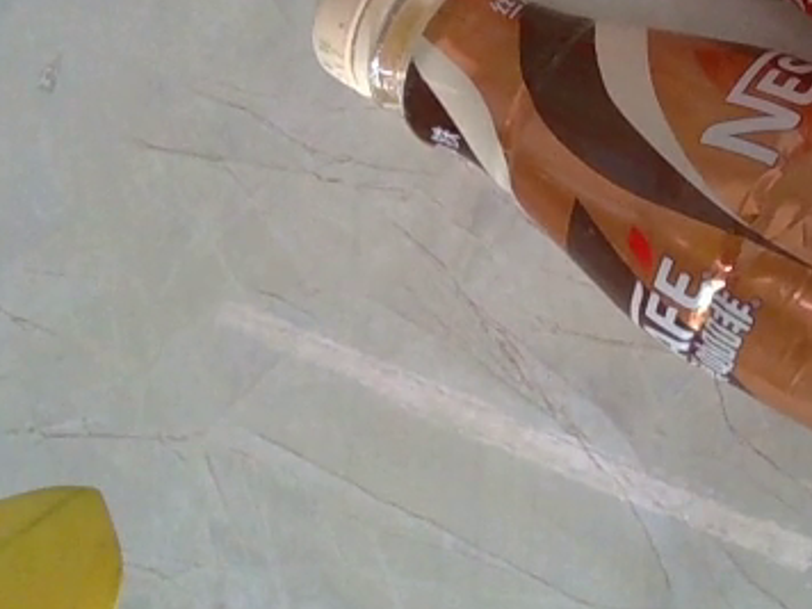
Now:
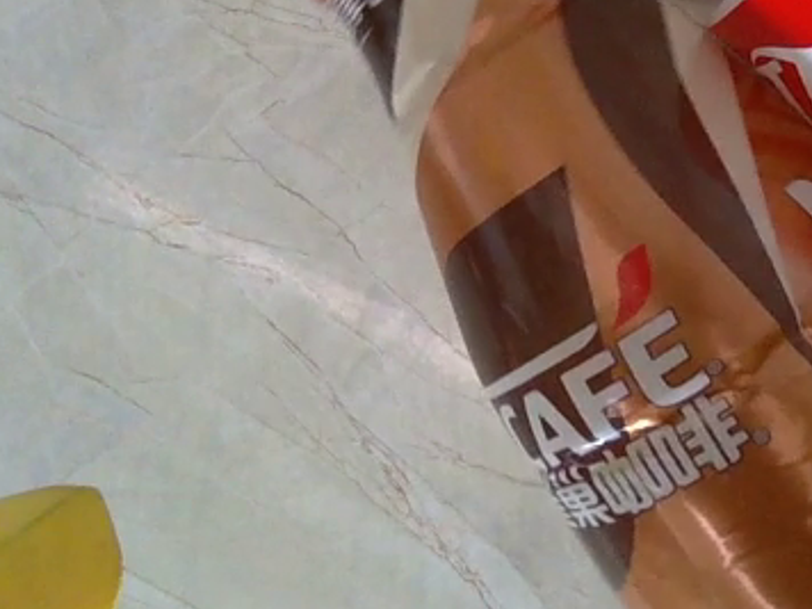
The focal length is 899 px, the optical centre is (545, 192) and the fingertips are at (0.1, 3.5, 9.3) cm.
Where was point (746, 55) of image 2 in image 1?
out of view
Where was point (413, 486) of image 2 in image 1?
[523, 356]
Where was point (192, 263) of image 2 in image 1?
[345, 192]
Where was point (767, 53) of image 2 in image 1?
out of view
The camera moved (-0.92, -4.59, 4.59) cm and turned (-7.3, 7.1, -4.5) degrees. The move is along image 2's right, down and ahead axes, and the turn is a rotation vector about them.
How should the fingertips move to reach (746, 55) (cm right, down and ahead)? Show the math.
Match in image 1: out of view, so can't triangulate
Depth by eye ≈ 10.5 cm
Right of the camera = (x - centre x) * depth / focal length = (746 - 545) * 10.5 / 899 = 2.3 cm
Down from the camera = (y - centre y) * depth / focal length = (55 - 192) * 10.5 / 899 = -1.6 cm
From the fingertips = (right, down, depth) - fingertips = (2.3, -1.6, 10.5) - (0.1, 3.5, 9.3) = (2.2, -5.1, 1.2) cm
If I closed now, would that point be between the fingertips? no
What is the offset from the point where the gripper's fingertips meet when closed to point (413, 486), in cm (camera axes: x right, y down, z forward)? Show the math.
Match in image 1: (523, 356)
Lens distortion: small
Corrected for the turn = (523, 356) rotated by (7.3, -7.1, 4.5) degrees = (403, 234)
Parallax in y = 234 - 486 = -252 px
Pixels from centre = 234 - 192 = 42 px
Depth = (focal length * move down - pixels from centre * move ahead) / parallax = (899 * (-4.59) - 42 * 4.59) / (-252) = (-4126.41 - 192.78) / (-252) = -4319.19 / (-252) = 17.1 cm
Right of the camera = (x - centre x) * depth / focal length = (413 - 545) * 17.1 / 899 = -2.5 cm
Down from the camera = (y - centre y) * depth / focal length = (486 - 192) * 17.1 / 899 = 5.6 cm
From the fingertips = (right, down, depth) - fingertips = (-2.5, 5.6, 17.1) - (0.1, 3.5, 9.3) = (-2.6, 2.1, 7.8) cm
If I closed now, would that point be between the fingertips? no
